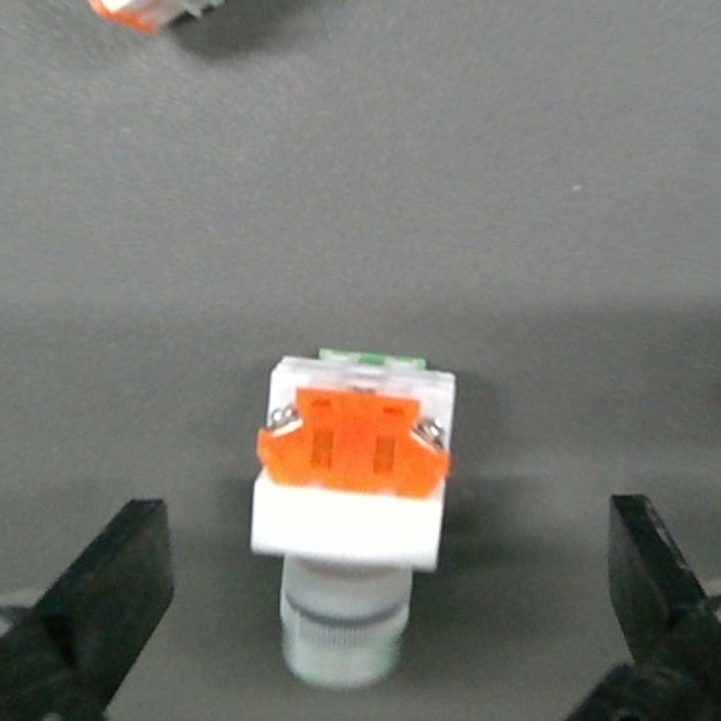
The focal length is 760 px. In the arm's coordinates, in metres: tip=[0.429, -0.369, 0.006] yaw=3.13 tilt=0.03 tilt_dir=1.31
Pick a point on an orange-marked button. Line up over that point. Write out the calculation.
Orange-marked button: pixel (352, 506)
Where the gripper would land: (392, 547)
Offset right in the picture ~ -0.006 m
Offset up in the picture ~ 0.018 m
Picture right, in the arm's axes = (cos(yaw), sin(yaw)) = (cos(3.13), sin(3.13)) = (-1.000, 0.012)
Picture up, in the arm's axes = (-sin(yaw), cos(yaw)) = (-0.012, -1.000)
Move = offset right * picture right + offset up * picture up = -0.006 * (-1.000, 0.012) + 0.018 * (-0.012, -1.000) = (0.006, -0.018) m
Target = tip + move = (0.429, -0.369) + (0.006, -0.018) = (0.435, -0.387) m
Length of the move = sqrt(0.006**2 + (-0.018)**2) = 0.019 m
Lined up before moving (within 0.02 m)? 0.019 < 0.02, so yes
